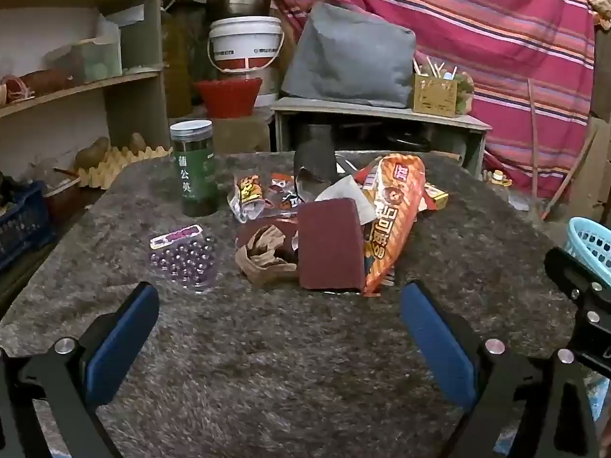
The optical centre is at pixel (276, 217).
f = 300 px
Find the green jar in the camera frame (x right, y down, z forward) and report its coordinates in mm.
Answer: [-111, -42, 382]
